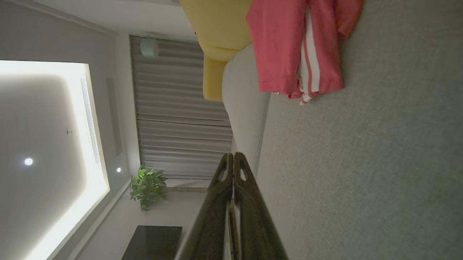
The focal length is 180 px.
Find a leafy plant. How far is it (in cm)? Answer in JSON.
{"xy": [148, 181], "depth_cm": 332.8}
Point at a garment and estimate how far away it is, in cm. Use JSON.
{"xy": [275, 18], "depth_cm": 20.6}
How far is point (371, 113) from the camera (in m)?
0.128
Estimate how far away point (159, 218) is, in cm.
302.2
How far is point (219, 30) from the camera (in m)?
0.876
